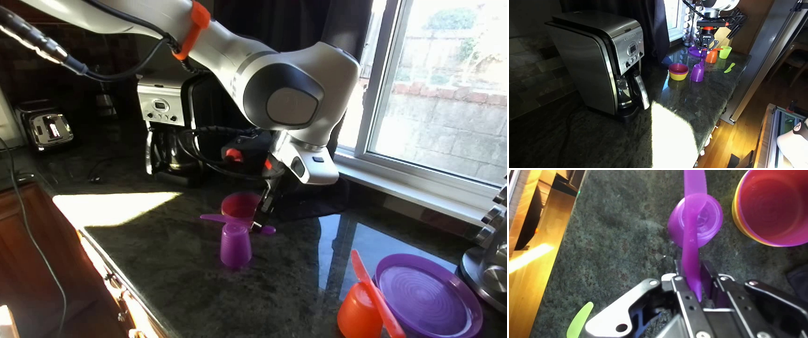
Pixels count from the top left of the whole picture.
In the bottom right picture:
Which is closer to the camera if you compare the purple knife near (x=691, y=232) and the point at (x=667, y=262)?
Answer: the purple knife near (x=691, y=232)
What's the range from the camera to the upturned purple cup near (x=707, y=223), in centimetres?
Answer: ~19.5 centimetres
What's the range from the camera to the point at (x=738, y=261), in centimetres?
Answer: ~27.8 centimetres
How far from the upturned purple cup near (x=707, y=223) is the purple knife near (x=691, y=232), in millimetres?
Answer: ~42 millimetres
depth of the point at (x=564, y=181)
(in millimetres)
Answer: ~587 millimetres
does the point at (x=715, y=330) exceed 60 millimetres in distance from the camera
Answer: yes
